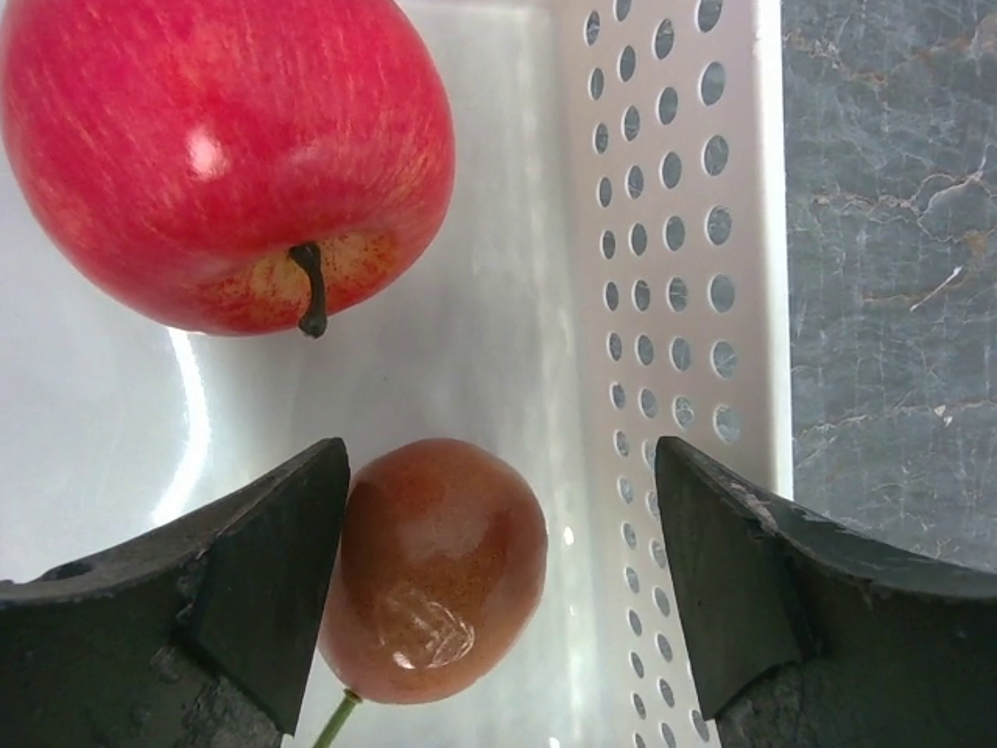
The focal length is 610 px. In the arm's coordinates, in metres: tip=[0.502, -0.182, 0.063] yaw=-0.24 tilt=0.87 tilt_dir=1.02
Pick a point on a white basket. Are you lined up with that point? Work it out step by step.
White basket: pixel (670, 234)
Going straight down, the gripper lands at: (495, 449)
Error right in the image ≈ 0.042 m
Error up in the image ≈ 0.052 m
Image right, in the arm's axes = (cos(yaw), sin(yaw)) = (cos(-0.24), sin(-0.24)) = (0.971, -0.238)
Image up, in the arm's axes = (-sin(yaw), cos(yaw)) = (0.238, 0.971)
Move = error right · image right + error up · image up = 0.042 · (0.971, -0.238) + 0.052 · (0.238, 0.971) = (0.053, 0.040) m
Goal = tip + move = (0.502, -0.182) + (0.053, 0.040) = (0.555, -0.142) m
Length of the move = √(0.053² + 0.040²) = 0.066 m
Lined up (within 0.02 m)? 0.066 ≥ 0.02, so no
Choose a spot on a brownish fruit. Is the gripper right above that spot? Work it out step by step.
Brownish fruit: pixel (438, 568)
Going straight down, the gripper lands at: (495, 449)
Error right in the image ≈ -0.020 m
Error up in the image ≈ -0.020 m
Image right, in the arm's axes = (cos(yaw), sin(yaw)) = (cos(-0.24), sin(-0.24)) = (0.971, -0.238)
Image up, in the arm's axes = (-sin(yaw), cos(yaw)) = (0.238, 0.971)
Move = error right · image right + error up · image up = -0.020 · (0.971, -0.238) + (-0.020) · (0.238, 0.971) = (-0.024, -0.015) m
Goal = tip + move = (0.502, -0.182) + (-0.024, -0.015) = (0.478, -0.197) m
Length of the move = √((-0.024)² + (-0.015)²) = 0.028 m
Lined up (within 0.02 m)? 0.028 ≥ 0.02, so no
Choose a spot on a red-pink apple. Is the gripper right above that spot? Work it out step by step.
Red-pink apple: pixel (220, 156)
Going straight down, the gripper lands at: (495, 449)
Error right in the image ≈ -0.056 m
Error up in the image ≈ 0.056 m
Image right, in the arm's axes = (cos(yaw), sin(yaw)) = (cos(-0.24), sin(-0.24)) = (0.971, -0.238)
Image up, in the arm's axes = (-sin(yaw), cos(yaw)) = (0.238, 0.971)
Move = error right · image right + error up · image up = -0.056 · (0.971, -0.238) + 0.056 · (0.238, 0.971) = (-0.041, 0.068) m
Goal = tip + move = (0.502, -0.182) + (-0.041, 0.068) = (0.461, -0.114) m
Length of the move = √((-0.041)² + 0.068²) = 0.079 m
Lined up (within 0.02 m)? 0.079 ≥ 0.02, so no
